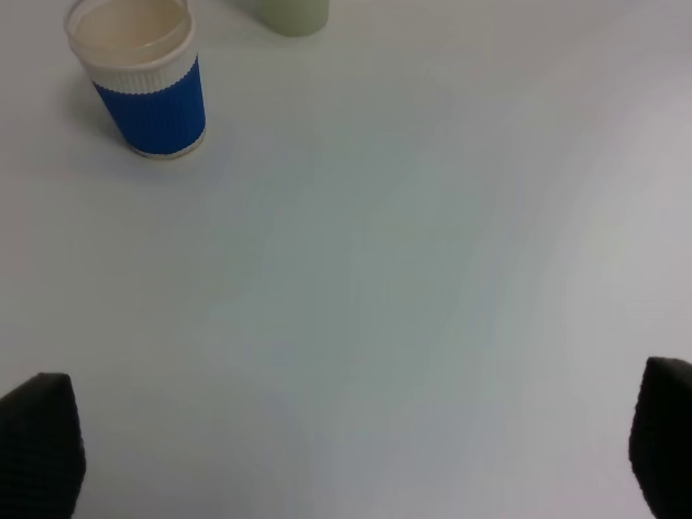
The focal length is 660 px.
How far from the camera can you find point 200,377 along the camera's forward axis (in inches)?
14.30

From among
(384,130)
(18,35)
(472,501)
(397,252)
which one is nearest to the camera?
(472,501)

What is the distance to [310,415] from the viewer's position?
34.9 cm

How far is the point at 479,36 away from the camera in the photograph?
0.549m

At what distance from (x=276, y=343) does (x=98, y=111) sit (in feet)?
0.809

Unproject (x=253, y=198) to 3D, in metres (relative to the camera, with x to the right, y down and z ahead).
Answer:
(-0.062, -0.041, 0.444)

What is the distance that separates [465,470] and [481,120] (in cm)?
26.2

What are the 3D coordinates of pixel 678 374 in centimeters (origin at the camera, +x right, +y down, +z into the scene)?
(5.7, 2.0, 11.4)

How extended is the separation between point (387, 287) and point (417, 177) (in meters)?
0.094

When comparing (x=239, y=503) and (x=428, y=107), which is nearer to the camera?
(x=239, y=503)

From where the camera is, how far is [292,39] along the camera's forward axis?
550mm

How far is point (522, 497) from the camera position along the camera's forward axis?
32.3 cm

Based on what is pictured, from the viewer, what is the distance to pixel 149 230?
42.7cm

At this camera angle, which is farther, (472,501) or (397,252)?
(397,252)

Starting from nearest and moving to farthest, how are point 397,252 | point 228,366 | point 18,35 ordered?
point 228,366 → point 397,252 → point 18,35

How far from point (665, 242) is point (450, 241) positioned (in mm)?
132

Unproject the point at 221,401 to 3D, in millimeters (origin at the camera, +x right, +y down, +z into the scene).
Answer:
(-66, 76, 354)

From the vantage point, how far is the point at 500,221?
42.9 centimetres

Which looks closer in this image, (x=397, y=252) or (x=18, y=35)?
(x=397, y=252)

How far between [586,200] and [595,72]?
5.39 inches

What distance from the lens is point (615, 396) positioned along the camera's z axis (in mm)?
354

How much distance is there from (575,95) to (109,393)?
0.385 metres

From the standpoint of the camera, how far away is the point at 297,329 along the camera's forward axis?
381mm
